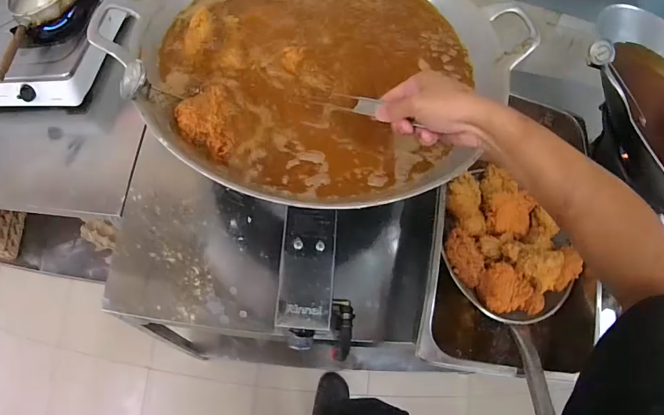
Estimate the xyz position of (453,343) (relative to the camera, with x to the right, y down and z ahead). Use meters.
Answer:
(0.215, 0.231, 0.689)

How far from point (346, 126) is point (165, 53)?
11.53 inches

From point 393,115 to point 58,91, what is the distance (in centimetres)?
75.4

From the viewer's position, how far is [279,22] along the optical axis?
61.7 cm

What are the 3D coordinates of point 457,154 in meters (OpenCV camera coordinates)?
(0.165, -0.067, 0.536)

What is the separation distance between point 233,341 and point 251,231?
2.700 ft

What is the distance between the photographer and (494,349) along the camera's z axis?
2.187 ft

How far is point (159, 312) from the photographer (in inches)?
26.08

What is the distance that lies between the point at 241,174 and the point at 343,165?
126mm

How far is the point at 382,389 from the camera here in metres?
1.43

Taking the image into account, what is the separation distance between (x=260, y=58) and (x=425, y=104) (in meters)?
0.29

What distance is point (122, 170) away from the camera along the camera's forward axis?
94.6cm

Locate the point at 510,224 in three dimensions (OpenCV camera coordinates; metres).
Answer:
(0.309, 0.030, 0.689)

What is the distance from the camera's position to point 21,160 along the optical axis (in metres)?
0.82

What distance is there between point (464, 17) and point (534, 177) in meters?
0.39

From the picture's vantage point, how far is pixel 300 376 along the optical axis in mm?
1407

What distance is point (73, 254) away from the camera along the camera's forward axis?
1.33 m

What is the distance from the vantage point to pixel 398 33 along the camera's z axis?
2.061 ft
